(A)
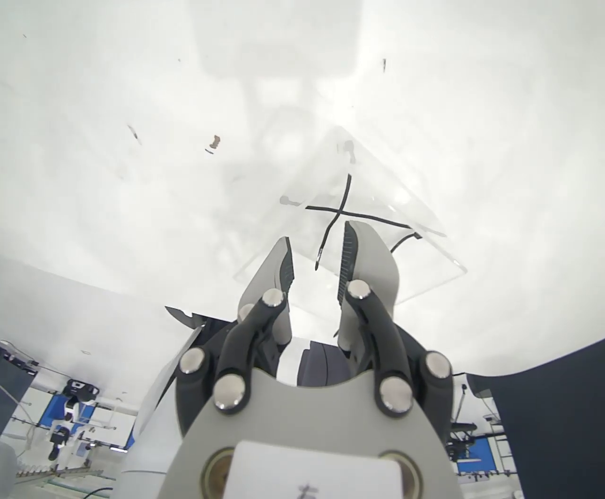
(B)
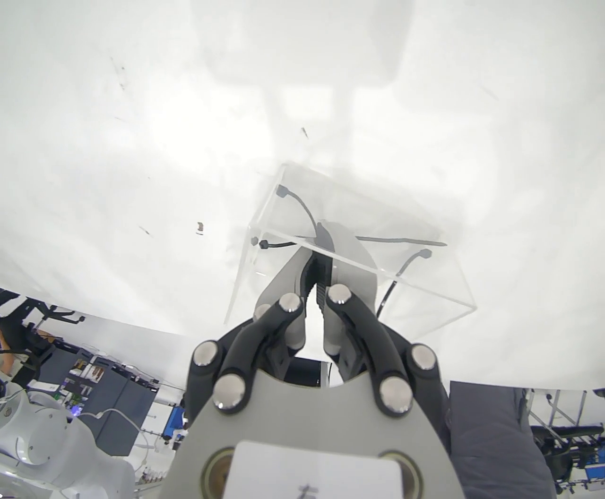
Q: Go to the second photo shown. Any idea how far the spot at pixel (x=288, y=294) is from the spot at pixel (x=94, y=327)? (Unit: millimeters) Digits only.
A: 3902
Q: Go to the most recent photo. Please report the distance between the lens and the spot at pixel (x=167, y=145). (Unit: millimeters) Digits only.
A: 102
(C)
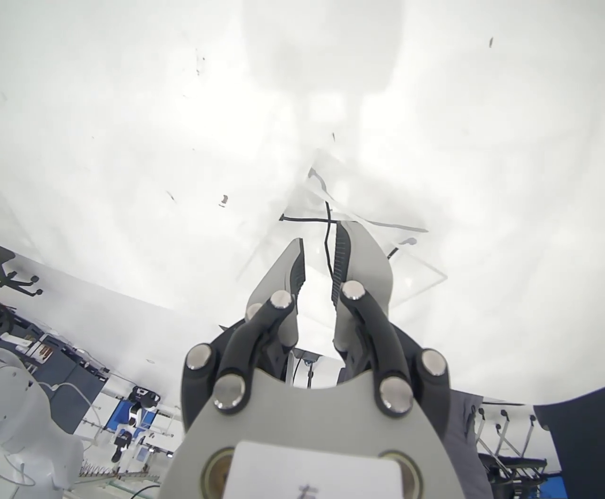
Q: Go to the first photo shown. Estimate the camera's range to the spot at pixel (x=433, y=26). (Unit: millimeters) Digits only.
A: 82
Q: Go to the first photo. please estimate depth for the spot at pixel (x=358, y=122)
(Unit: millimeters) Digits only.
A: 108
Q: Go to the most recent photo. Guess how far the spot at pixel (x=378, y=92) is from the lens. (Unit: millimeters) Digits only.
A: 104
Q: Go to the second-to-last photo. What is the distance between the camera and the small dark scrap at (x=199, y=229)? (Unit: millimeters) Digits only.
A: 138
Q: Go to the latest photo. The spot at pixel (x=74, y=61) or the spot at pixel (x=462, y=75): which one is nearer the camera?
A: spot at pixel (x=462, y=75)
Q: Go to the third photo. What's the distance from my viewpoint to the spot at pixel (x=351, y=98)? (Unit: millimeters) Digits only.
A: 108
